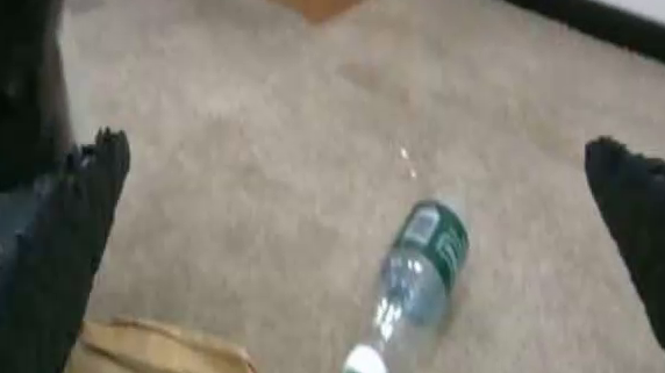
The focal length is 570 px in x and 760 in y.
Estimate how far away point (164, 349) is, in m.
0.402
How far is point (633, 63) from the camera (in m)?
0.888
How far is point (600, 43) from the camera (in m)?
0.934
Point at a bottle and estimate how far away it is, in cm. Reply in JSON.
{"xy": [409, 293], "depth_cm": 45.6}
